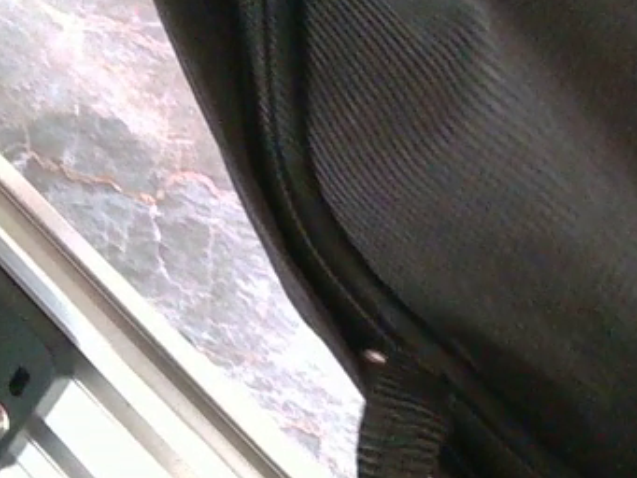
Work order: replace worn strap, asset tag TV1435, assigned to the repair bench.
Give me the range from the camera to the spot at pixel (144, 303). [cm] Format: JSON
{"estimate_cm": 23.8}
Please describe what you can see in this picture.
A black fabric item with a piped seam and a ribbed strap, probably a bag, is seen close up beside a grey and pinkish marbled surface, with a pale metallic-looking frame and a dark part in the lower left corner.
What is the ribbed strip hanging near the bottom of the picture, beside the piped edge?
It looks like a black woven strap.
What's the camera depth reading for the spot at (79, 295) (cm)? Format: JSON
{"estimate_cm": 24.9}
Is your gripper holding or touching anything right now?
I can't see my gripper clearly holding or touching anything in this view.
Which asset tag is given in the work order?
TV1435
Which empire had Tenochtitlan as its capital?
The Aztec Empire
